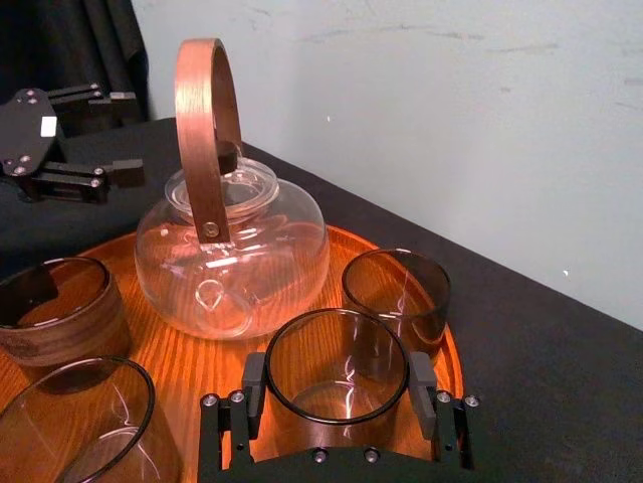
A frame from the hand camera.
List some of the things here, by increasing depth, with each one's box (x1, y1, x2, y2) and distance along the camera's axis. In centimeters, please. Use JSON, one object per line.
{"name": "glass teapot", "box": [135, 39, 330, 339], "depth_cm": 24.2}
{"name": "round wooden tray", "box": [0, 227, 463, 482], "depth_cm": 26.0}

